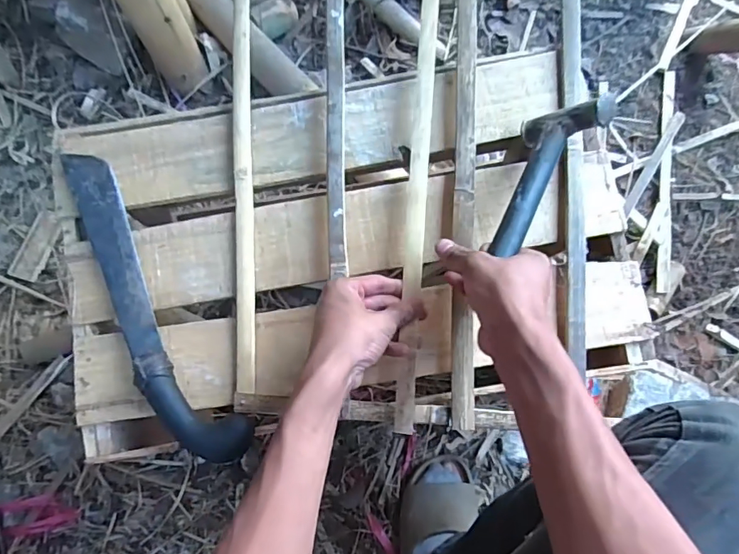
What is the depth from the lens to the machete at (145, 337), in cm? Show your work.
Edges: (60, 155), (231, 462)
True size parallel to the image plane ≈ 36.3 cm
Size in the image = sqrt((231 - 60)^2 + (462 - 155)^2) = 351 px
Focal length ≈ 490 px
Depth = focal length * true size / size in the image = 490 * 36.3 / 351 = 50.7 cm
